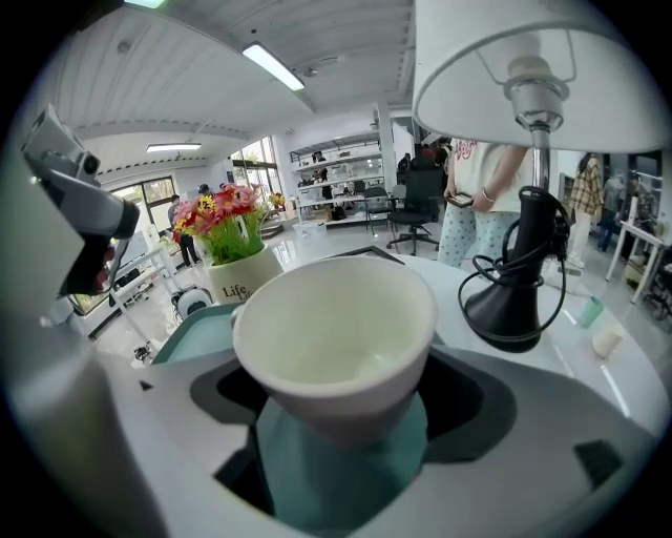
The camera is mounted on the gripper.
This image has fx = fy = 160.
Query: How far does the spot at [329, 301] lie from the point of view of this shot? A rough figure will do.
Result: 9 cm
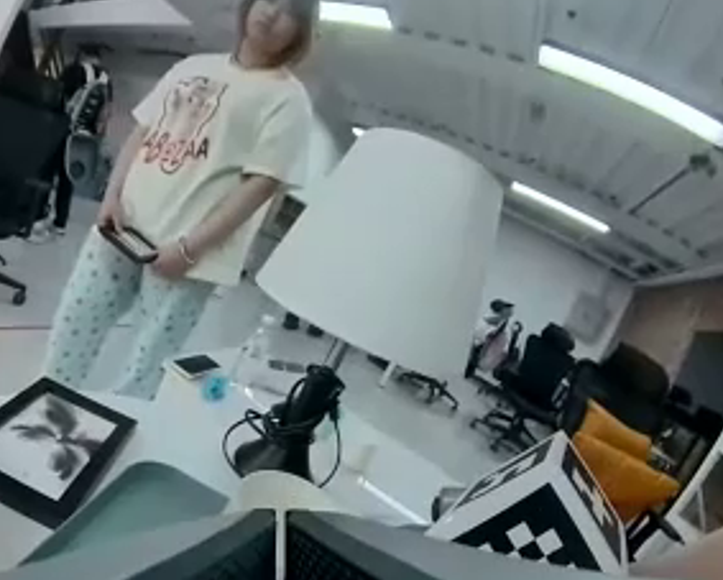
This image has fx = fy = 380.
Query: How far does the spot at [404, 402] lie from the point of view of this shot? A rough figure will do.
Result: 336 cm
